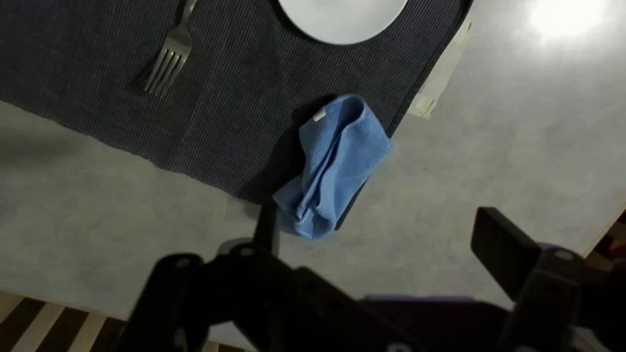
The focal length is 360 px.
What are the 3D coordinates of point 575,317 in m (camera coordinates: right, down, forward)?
(0.061, 0.032, 0.083)

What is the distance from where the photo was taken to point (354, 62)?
0.388 metres

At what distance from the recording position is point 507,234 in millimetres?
135

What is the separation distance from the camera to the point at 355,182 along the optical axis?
1.370 feet

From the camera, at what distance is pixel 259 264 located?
0.108 m

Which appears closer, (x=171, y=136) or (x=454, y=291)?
(x=171, y=136)

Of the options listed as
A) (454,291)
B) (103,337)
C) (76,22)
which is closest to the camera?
(76,22)

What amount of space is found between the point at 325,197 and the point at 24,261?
390 mm

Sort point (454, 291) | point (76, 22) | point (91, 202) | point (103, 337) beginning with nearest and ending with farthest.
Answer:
point (76, 22) < point (91, 202) < point (454, 291) < point (103, 337)

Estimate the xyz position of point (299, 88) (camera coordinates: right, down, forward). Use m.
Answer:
(-0.016, -0.097, 0.391)

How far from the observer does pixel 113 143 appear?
0.399m

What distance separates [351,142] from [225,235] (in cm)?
20.3

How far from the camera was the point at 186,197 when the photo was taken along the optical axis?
43.4 cm

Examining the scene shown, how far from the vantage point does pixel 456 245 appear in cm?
50.0

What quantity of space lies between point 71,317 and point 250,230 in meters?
0.417

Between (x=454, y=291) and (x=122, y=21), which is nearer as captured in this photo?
(x=122, y=21)

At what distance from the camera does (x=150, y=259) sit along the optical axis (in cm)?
46.0

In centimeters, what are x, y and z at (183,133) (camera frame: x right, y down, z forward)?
(-14.5, -5.0, 39.9)

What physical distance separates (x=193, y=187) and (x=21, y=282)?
0.260 m

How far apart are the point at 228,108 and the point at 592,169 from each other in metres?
0.475

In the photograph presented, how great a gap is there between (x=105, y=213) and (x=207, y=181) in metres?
0.132

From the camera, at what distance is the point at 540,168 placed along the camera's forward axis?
1.534 feet

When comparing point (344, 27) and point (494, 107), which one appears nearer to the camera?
point (344, 27)
